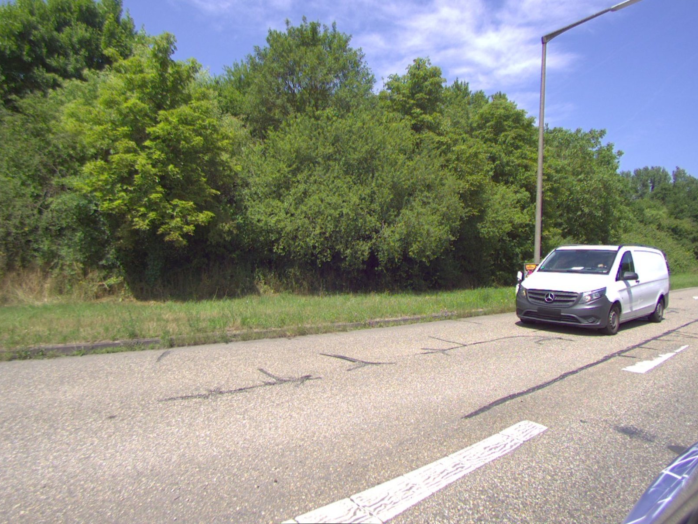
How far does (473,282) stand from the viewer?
70.2 feet

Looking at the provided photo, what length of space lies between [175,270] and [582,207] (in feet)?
98.8

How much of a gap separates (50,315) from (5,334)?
8.13ft

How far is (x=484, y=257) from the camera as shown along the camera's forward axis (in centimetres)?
2126

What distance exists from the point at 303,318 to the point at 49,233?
347 inches

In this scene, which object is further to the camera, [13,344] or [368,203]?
[368,203]

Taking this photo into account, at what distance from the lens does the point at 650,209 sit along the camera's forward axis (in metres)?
55.9

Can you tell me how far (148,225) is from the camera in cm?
1085

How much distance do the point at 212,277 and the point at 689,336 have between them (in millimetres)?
12383

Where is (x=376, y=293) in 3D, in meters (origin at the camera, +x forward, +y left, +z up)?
(14.78, -0.94, -1.02)

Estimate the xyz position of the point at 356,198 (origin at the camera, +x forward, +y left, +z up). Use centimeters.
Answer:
(1355, -22, 190)

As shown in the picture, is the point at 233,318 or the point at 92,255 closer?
the point at 233,318

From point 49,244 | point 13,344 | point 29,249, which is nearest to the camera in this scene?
point 13,344

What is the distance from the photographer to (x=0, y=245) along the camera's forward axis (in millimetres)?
11503

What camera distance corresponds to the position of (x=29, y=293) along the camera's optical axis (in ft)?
38.1

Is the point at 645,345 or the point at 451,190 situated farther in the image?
the point at 451,190

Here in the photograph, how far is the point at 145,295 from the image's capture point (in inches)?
500

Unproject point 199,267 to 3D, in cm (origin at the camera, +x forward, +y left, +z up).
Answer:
(1500, 526, -16)

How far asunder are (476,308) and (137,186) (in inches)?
376

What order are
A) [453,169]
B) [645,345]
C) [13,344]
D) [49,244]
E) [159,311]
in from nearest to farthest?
[13,344], [645,345], [159,311], [49,244], [453,169]

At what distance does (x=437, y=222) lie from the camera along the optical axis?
1367cm

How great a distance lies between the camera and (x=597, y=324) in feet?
28.9

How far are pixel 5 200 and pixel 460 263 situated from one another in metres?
16.8
